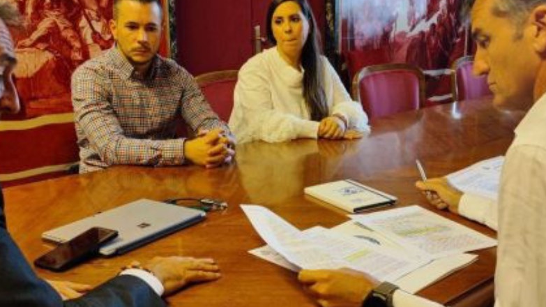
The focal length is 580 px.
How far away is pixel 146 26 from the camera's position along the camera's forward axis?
2277mm

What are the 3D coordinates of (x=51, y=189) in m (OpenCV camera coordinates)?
(-0.61, 0.10, 1.69)

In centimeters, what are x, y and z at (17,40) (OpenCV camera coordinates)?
(-117, -52, 281)

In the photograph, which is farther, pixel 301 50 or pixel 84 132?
pixel 301 50

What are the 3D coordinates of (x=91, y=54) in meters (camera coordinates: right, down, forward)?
(-0.92, -0.50, 3.07)

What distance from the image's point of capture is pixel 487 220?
138cm

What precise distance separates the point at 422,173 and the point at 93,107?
120 centimetres

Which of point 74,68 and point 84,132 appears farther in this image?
point 74,68

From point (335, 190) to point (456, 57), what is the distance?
3928 mm

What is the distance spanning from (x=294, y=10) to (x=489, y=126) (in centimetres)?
102

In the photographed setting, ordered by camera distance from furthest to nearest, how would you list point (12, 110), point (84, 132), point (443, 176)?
point (84, 132) → point (443, 176) → point (12, 110)

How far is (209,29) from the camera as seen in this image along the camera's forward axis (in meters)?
3.69

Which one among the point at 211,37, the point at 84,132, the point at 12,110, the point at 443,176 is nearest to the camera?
the point at 12,110

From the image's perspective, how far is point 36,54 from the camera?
114 inches

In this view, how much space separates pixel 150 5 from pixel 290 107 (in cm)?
80

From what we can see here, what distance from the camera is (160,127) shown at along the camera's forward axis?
2378mm

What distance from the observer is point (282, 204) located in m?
1.54

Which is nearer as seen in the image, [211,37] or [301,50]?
[301,50]

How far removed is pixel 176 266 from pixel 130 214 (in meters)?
0.35

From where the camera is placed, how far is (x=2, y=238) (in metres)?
0.79

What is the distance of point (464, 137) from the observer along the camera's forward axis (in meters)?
2.24

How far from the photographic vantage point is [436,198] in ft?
4.96

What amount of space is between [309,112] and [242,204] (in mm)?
1321
